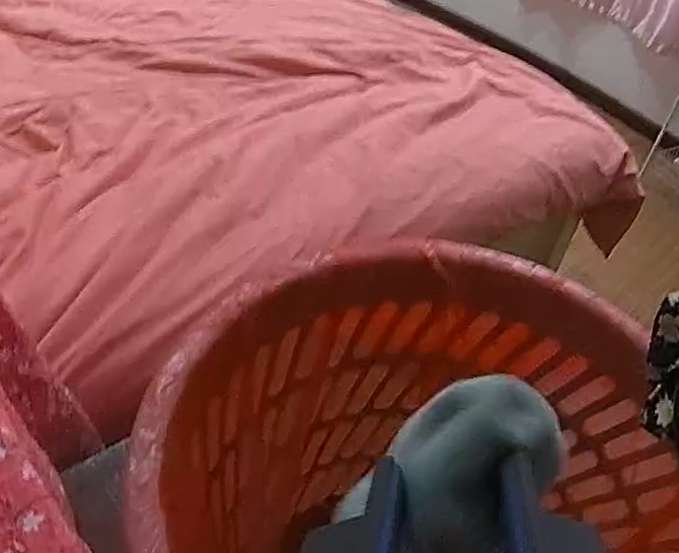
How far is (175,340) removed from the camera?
1.939 feet

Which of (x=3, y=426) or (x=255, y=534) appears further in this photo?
(x=255, y=534)

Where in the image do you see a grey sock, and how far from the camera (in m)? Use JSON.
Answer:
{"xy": [471, 452], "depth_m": 0.111}

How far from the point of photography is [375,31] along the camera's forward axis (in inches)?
48.08

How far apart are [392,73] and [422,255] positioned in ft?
2.732

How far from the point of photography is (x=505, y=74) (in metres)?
1.121

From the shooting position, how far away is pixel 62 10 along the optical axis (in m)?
1.184

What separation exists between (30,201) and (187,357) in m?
0.526

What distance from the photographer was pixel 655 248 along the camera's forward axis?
1614 mm

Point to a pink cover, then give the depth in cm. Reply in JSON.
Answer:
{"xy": [205, 71], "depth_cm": 100.3}

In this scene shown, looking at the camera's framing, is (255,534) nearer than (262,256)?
Yes

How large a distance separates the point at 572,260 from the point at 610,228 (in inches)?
12.40

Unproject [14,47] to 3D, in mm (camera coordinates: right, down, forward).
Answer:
(-645, -445, 1036)

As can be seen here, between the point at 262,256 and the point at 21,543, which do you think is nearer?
the point at 21,543

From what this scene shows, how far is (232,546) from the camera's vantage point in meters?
0.335

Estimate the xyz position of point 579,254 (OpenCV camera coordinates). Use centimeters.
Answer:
(61.4, -6.4, 152.7)

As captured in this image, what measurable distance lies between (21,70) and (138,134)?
357 millimetres

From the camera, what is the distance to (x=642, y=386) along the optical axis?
291 millimetres

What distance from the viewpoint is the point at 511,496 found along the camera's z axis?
0.316ft

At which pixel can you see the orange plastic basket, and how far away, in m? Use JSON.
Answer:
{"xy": [357, 335], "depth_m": 0.341}
